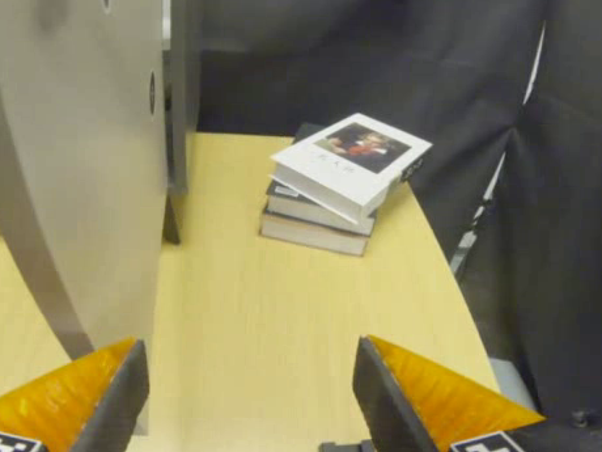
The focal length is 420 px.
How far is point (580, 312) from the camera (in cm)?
69.3
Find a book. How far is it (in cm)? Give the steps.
Position in the image: (282, 227)
Opposite edges: (260, 222), (364, 248)
Apparent span = √((364 - 260)² + (248 - 222)²) = 107 px
Actual span ≈ 15.7 cm
Depth = focal length × actual span / apparent span = 420 × 15.7 / 107 = 61.6 cm
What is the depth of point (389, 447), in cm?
9.7
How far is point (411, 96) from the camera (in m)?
0.88
